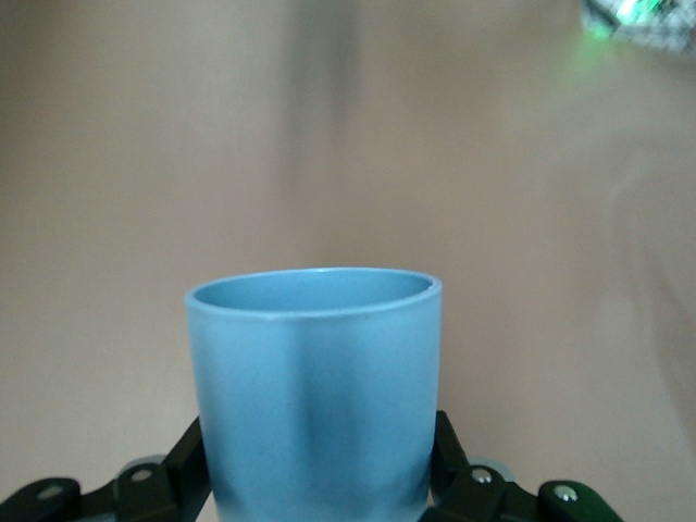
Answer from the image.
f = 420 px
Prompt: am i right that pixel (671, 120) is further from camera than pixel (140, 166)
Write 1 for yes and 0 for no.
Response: 1

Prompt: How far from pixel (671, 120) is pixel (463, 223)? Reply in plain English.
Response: About 45.3 cm, straight-line.

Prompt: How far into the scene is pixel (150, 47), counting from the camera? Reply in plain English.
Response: 54.6 cm, roughly.

